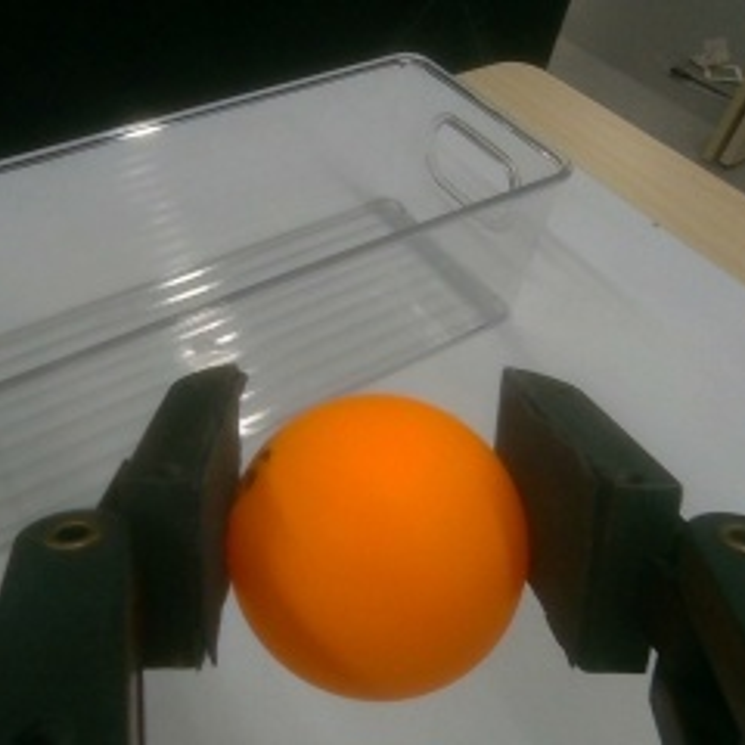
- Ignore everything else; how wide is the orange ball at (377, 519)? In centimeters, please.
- Around 4 centimeters.
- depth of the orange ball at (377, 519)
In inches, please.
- Around 3 inches.
